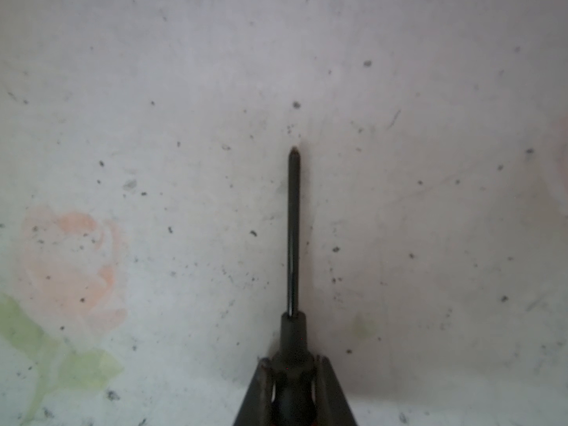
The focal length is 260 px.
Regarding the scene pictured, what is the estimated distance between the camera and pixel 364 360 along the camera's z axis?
94 millimetres

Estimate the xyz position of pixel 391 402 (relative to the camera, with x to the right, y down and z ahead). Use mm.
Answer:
(41, 67, 96)

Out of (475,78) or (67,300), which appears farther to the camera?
(67,300)

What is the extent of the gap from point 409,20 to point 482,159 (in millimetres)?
44

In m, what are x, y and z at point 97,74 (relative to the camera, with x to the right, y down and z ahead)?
(-0.057, -0.040, 0.084)

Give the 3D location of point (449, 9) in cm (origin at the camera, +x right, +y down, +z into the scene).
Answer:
(4.7, -5.3, 7.3)

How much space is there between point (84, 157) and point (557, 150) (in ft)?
0.483

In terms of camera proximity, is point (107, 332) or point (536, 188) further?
point (107, 332)

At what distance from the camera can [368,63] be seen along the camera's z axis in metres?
0.078

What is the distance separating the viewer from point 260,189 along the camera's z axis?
0.087 m

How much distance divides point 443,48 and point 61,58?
11.3cm

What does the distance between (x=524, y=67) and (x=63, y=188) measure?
147 millimetres

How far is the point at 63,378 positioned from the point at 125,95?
10.4cm

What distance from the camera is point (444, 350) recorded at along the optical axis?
9.1 centimetres

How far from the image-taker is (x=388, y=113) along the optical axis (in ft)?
0.261

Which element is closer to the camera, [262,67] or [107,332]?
[262,67]

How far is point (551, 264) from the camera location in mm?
83

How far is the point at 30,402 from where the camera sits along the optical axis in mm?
109

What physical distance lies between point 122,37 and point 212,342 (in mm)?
97

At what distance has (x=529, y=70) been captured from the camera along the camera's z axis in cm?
7.4

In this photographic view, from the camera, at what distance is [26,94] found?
87 millimetres
